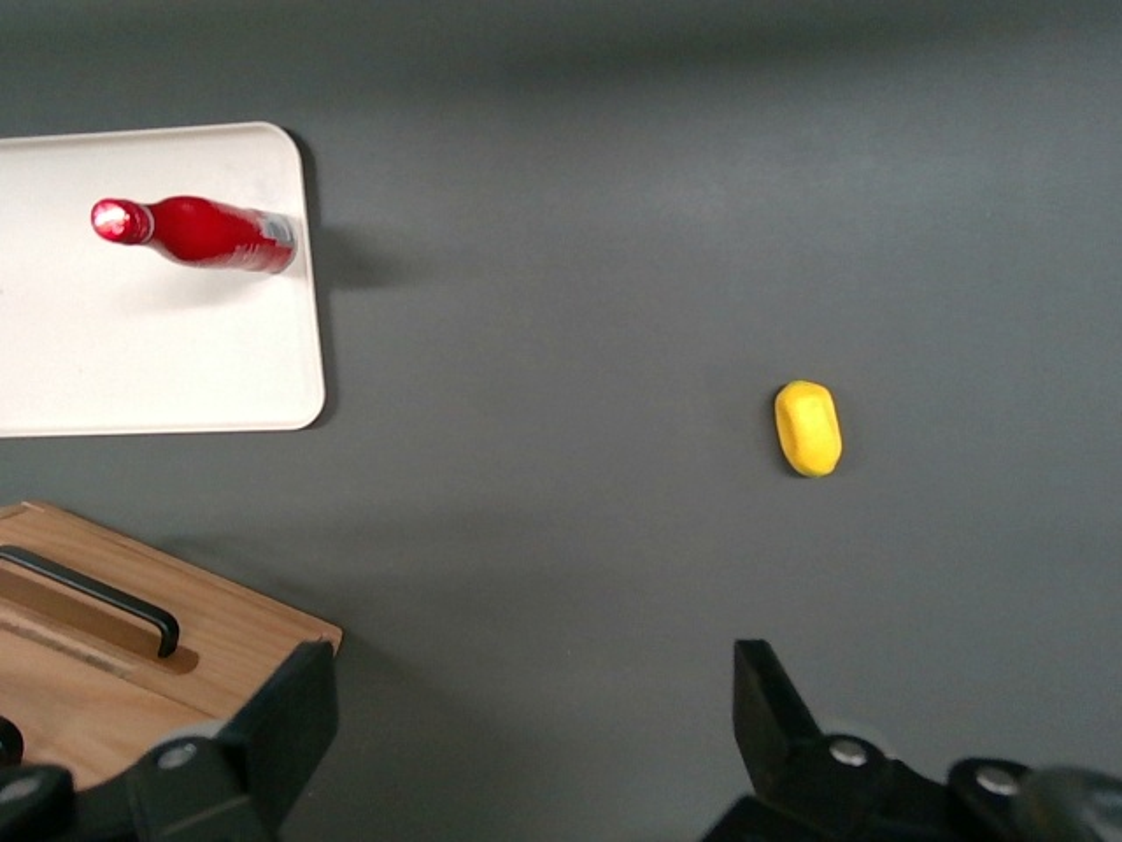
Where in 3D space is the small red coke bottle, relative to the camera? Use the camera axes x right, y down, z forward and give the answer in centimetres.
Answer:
(-26.1, -13.3, 47.0)
